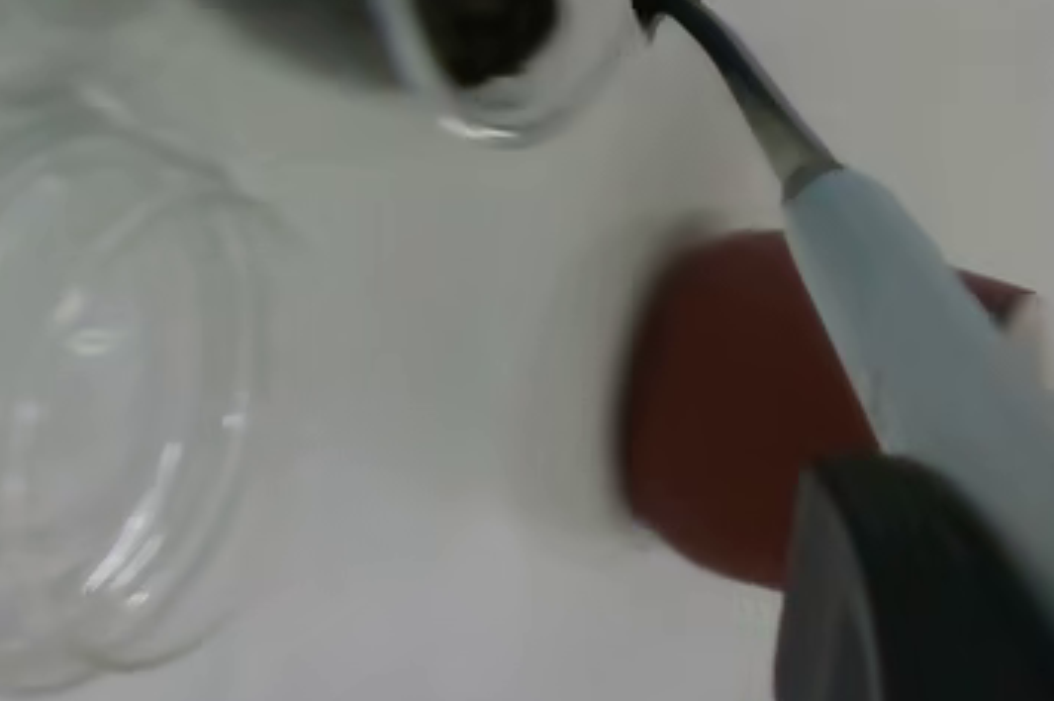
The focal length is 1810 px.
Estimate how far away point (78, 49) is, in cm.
28.2
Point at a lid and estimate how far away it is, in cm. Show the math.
Position in the image: (69, 375)
Edges: (54, 686), (75, 110)
Apparent span = √((75 - 54)² + (686 - 110)²) = 576 px
Actual span ≈ 9.5 cm
Distance = focal length × actual span / apparent span = 1810 × 9.5 / 576 = 29.9 cm
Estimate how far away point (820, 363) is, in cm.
43.9
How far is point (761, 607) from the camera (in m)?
0.590
